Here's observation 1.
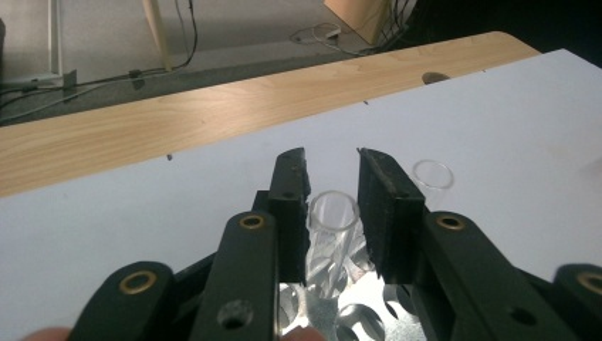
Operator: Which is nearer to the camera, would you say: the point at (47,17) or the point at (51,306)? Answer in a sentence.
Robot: The nearer one is the point at (51,306).
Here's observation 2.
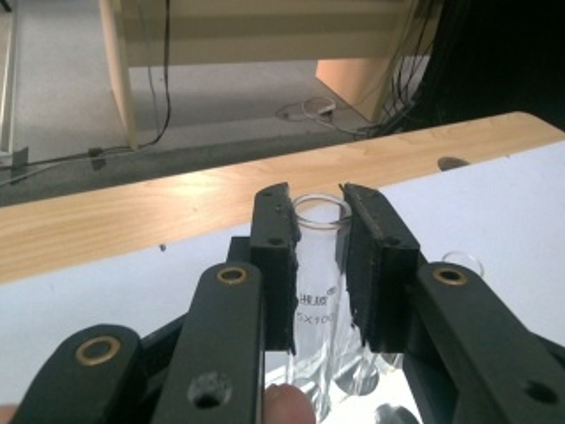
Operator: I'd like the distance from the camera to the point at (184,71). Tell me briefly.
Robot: Close to 2159 millimetres.
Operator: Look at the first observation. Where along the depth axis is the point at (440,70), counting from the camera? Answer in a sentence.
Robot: The point at (440,70) sits about 433 millimetres away.
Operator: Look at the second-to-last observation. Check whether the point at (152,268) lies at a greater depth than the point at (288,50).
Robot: no
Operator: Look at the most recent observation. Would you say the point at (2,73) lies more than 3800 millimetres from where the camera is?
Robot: no
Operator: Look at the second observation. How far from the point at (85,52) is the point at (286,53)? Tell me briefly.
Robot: Somewhere around 1372 millimetres.
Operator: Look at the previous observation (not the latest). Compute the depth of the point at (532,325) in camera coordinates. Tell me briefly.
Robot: About 46 millimetres.
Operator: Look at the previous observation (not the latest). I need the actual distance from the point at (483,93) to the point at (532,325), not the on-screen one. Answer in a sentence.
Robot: It comes to 392 millimetres.
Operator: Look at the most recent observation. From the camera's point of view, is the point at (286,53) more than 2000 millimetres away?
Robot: no
